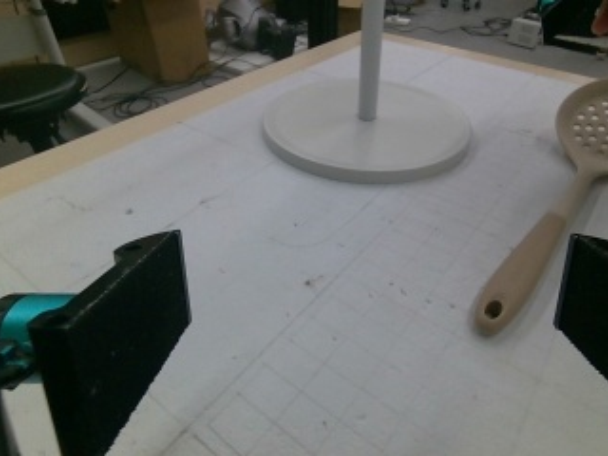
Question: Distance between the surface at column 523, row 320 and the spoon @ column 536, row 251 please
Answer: approx. 0.051 m

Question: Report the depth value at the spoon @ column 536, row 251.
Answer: approx. 0.263 m

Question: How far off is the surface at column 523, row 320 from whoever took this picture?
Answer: approx. 0.239 m

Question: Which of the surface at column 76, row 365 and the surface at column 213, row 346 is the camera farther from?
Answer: the surface at column 213, row 346

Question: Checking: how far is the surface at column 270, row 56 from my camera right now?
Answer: approx. 2.481 m

